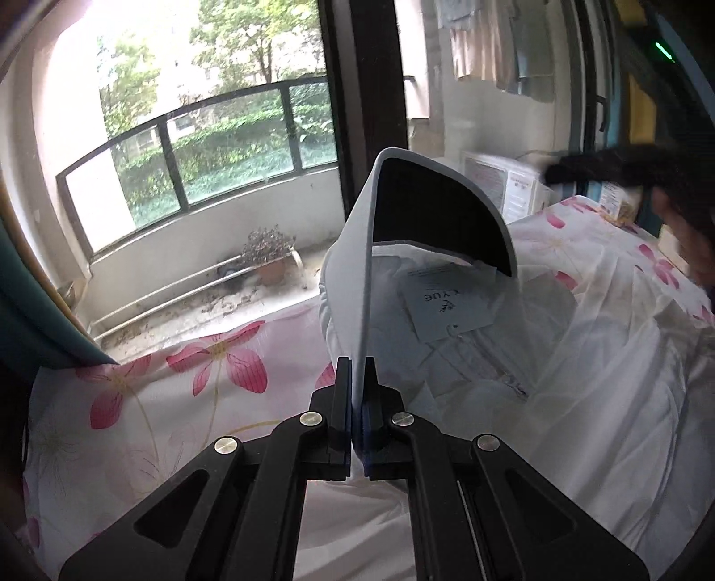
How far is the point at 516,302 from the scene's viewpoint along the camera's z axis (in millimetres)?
203

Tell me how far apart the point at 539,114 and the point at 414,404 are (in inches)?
86.25

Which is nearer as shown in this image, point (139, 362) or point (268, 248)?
point (139, 362)

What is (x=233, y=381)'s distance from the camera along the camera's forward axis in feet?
0.62

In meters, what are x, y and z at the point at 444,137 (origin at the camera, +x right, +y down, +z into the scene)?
(0.599, -1.024, 1.554)

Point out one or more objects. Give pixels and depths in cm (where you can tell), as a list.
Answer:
- paper tag [447,304]: 21.8 cm
- teal curtain [27,304]
- potted plant [268,250]: 140.2 cm
- pink-flowered sheet [157,402]: 17.0 cm
- white hooded jacket [581,380]: 14.1 cm

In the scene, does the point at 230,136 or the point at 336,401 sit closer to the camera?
the point at 336,401

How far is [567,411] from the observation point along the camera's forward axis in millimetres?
126

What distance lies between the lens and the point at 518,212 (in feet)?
5.38

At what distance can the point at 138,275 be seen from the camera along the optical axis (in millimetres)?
1176

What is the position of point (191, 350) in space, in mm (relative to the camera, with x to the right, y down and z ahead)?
(-147, 52, 214)

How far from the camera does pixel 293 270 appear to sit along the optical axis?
1.47 metres

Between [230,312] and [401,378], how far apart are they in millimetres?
1361

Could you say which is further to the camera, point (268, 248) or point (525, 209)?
point (525, 209)

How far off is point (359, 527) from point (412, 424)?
0.09 meters

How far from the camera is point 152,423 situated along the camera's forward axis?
154 mm

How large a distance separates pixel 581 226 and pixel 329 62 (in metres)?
0.43

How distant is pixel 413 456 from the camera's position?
0.212 feet
